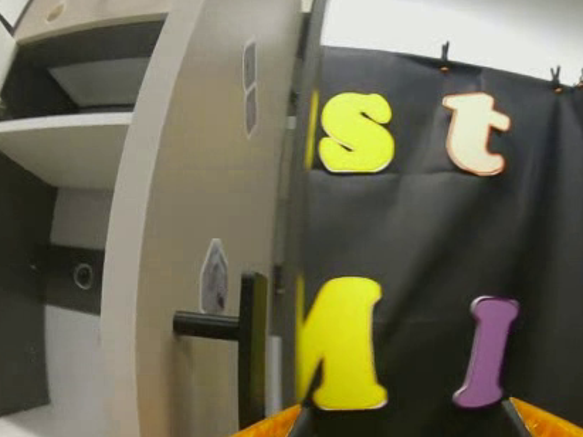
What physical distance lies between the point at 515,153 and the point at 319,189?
1.492 ft

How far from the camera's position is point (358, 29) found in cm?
95.9

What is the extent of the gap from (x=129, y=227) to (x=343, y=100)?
0.823m

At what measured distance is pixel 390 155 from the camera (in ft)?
2.880

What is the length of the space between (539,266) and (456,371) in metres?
0.324

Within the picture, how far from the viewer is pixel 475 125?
88.4cm

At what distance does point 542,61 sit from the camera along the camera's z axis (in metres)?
0.949

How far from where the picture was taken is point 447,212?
0.826 m

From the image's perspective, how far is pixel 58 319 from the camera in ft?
2.277

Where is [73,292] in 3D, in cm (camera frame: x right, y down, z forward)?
(-41.9, 13.8, 70.5)

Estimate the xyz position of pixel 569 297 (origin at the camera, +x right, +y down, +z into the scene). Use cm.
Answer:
(60.3, 18.9, 78.5)

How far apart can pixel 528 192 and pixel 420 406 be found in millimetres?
579

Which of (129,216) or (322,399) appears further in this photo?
(322,399)

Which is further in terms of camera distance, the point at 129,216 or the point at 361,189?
the point at 361,189

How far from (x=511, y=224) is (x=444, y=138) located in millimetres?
259

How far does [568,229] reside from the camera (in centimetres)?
81.6

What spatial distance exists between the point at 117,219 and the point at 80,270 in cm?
66.1

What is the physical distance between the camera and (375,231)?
838 millimetres

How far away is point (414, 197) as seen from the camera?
847 millimetres

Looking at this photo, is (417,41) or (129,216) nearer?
(129,216)

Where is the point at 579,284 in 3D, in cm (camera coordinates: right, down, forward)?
(63.2, 15.7, 78.8)
